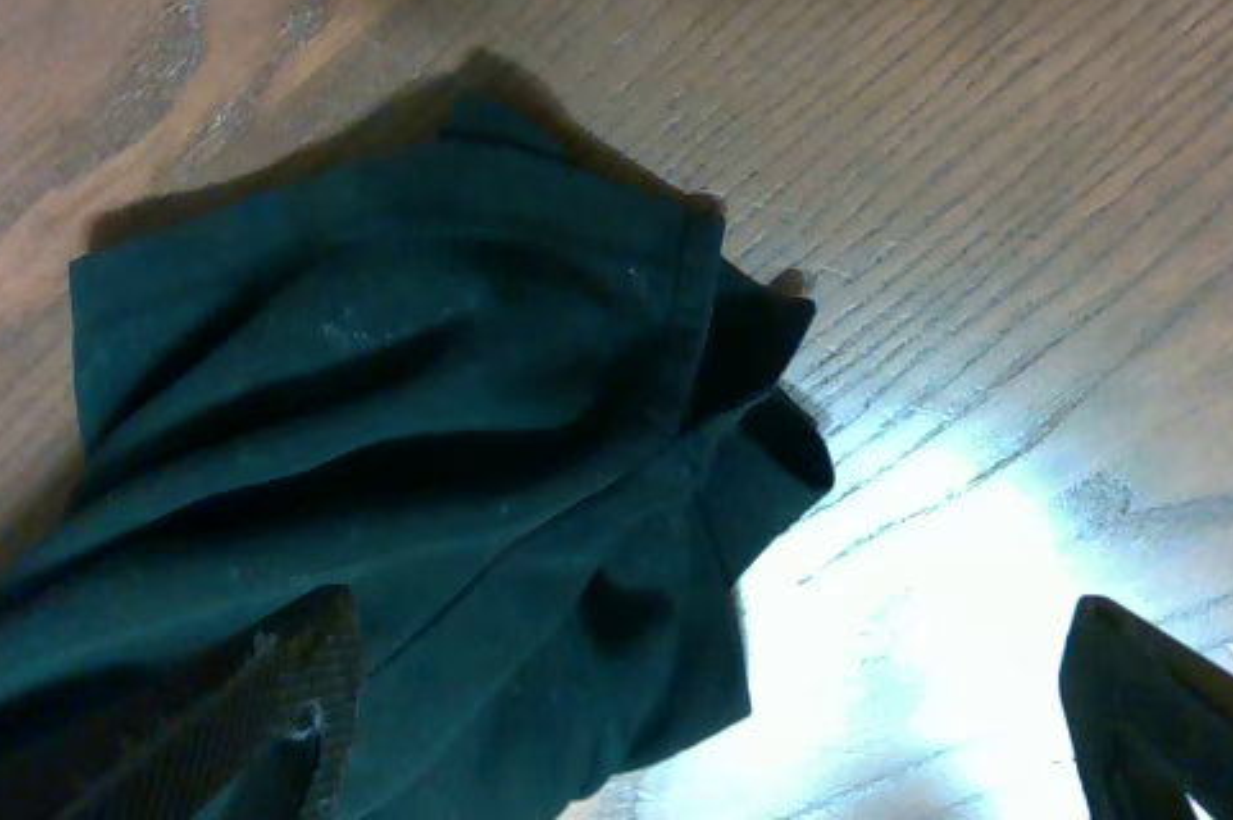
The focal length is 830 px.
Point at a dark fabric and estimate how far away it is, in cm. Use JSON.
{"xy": [431, 401], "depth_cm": 19.1}
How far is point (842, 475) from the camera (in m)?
0.20
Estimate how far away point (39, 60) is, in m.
0.17
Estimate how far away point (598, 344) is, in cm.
19.0
